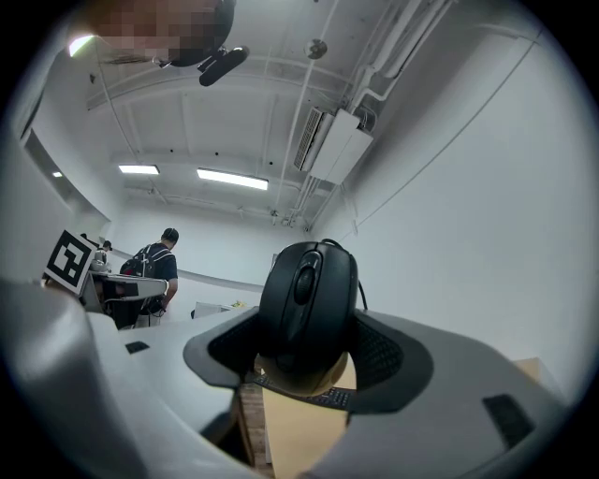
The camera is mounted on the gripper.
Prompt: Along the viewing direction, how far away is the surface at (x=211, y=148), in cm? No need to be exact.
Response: About 197 centimetres.

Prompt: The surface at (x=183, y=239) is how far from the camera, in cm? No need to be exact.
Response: About 265 centimetres.

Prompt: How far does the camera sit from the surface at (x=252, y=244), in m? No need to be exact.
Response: About 3.09 metres.

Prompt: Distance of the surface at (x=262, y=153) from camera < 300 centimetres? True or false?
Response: True.

